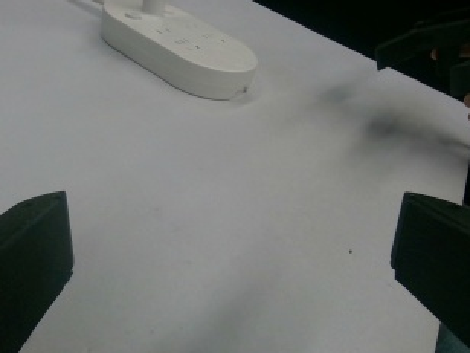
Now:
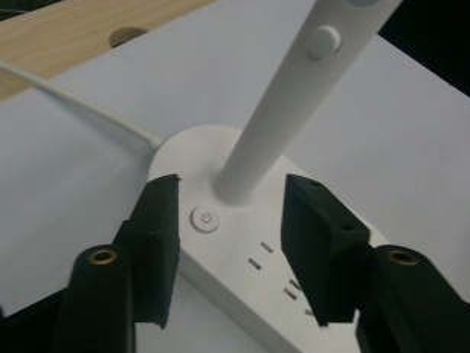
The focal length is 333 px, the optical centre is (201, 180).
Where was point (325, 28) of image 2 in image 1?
out of view
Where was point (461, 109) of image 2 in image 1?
[336, 47]
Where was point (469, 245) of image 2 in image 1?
[322, 87]
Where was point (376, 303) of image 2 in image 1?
on the gripper
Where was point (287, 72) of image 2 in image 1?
out of view
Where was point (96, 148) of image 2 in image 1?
[78, 11]
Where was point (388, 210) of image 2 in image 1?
[266, 64]
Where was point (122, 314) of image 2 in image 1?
on the gripper
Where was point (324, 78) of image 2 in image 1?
out of view
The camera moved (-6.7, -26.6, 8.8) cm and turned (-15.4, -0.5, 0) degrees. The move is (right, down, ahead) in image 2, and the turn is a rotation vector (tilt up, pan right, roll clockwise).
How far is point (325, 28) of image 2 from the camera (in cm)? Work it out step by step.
In image 1: out of view, so can't triangulate
Depth: about 10.0 cm
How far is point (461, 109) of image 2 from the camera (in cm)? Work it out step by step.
In image 1: (336, 47)
Lens distortion: small
Without the rotation = (336, 47) rotated by (15.4, 0.5, 0) degrees = (362, -73)
Parallax in y = -73 - 109 = -182 px
Pixels from centre = -73 - 180 = -253 px
Depth = (focal length * move down - pixels from centre * move ahead) / parallax = (333 * (-26.6) - (-253) * 8.8) / (-182) = (-8857.8 - (-2226.4)) / (-182) = -6631.4 / (-182) = 36.4 cm
